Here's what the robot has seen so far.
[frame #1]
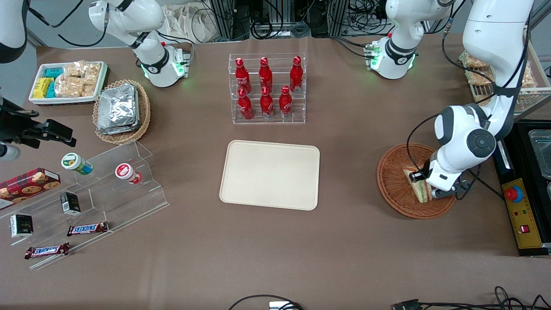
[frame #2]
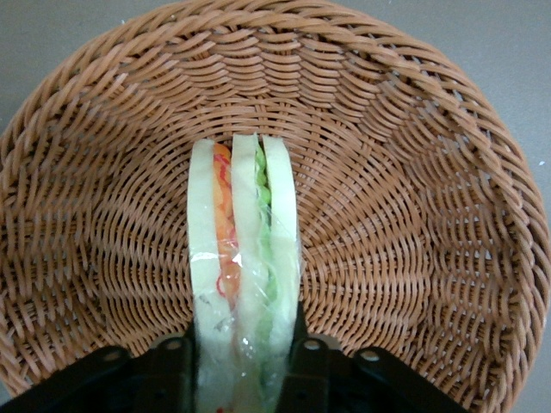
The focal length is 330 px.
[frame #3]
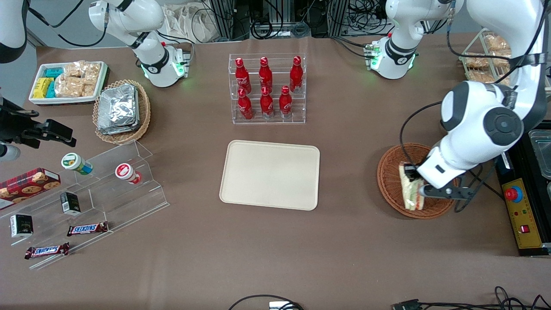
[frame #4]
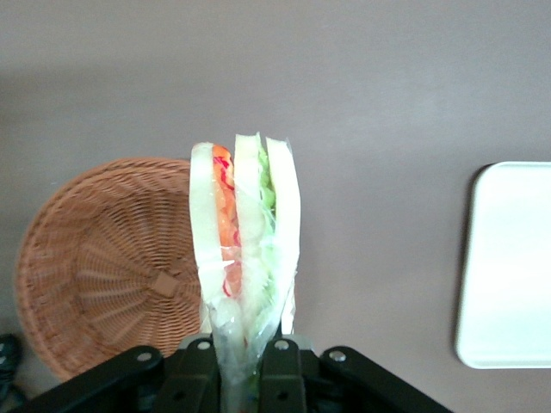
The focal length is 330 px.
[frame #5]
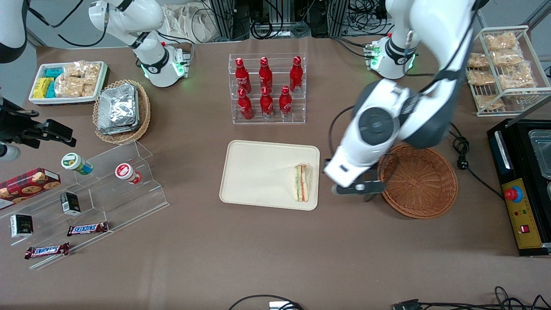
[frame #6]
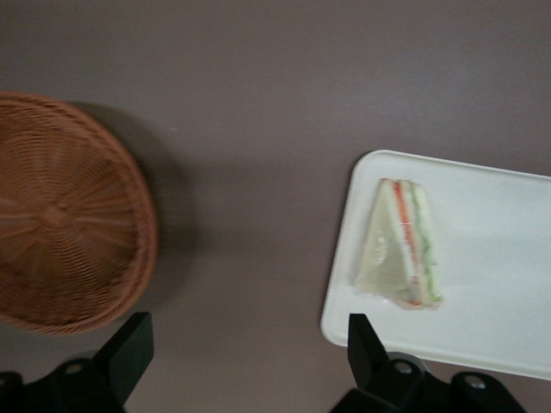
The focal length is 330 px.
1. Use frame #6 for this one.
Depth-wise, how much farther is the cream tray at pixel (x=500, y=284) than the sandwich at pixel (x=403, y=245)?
3.0 inches
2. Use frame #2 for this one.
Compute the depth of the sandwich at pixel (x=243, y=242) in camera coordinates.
5.3 inches
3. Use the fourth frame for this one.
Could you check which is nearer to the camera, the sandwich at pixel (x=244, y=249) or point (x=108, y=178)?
The sandwich at pixel (x=244, y=249)
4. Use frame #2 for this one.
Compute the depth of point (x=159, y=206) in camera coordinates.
8.0 inches
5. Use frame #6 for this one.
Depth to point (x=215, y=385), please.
19.4 inches
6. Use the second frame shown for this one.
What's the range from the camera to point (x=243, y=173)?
5.7 inches
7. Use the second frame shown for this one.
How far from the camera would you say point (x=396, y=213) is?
7.8 inches
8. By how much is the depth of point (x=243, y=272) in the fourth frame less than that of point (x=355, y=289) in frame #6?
12.3 inches
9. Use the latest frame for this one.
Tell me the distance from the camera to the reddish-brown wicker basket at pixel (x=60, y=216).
16.7 inches
